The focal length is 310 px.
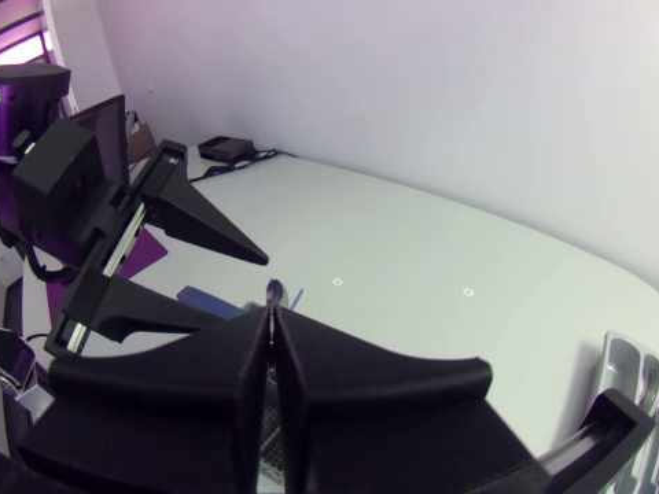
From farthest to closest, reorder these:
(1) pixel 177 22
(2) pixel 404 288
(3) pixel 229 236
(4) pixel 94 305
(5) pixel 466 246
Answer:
(1) pixel 177 22, (5) pixel 466 246, (2) pixel 404 288, (3) pixel 229 236, (4) pixel 94 305

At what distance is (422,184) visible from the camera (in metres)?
0.781

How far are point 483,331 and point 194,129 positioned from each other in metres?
1.553

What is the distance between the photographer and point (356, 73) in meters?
0.709

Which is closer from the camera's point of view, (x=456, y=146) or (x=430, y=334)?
(x=430, y=334)

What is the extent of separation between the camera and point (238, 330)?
0.074m

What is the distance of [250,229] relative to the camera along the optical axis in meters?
0.715

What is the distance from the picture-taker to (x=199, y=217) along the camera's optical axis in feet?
0.556

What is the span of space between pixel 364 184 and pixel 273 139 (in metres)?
0.436

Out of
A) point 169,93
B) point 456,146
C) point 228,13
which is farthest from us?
point 169,93

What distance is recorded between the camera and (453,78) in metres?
0.564

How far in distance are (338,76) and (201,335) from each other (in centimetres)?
83.2

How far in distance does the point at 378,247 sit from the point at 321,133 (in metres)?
0.463

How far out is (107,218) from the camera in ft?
0.446

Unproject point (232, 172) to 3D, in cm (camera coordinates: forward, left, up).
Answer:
(100.7, 32.6, 25.6)

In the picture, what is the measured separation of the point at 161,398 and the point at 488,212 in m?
0.782

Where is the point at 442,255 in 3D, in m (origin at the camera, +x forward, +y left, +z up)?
(0.581, -0.221, -0.019)

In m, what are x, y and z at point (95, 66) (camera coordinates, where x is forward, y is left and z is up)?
(1.681, 1.838, 1.483)

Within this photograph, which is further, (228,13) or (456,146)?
(228,13)

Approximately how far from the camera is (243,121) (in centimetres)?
112.5

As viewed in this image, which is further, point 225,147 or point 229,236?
point 225,147

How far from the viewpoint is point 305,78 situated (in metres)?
0.818

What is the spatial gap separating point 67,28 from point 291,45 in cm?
233.0
